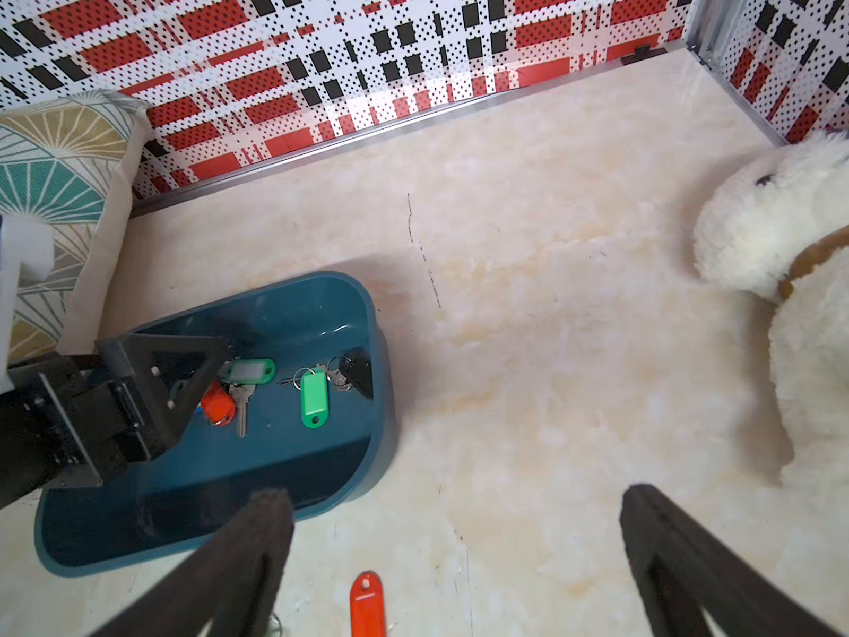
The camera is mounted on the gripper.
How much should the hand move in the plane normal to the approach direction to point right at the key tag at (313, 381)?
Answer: It's 12 cm left and 10 cm down.
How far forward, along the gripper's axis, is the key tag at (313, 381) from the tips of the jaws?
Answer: Approximately 19 cm.
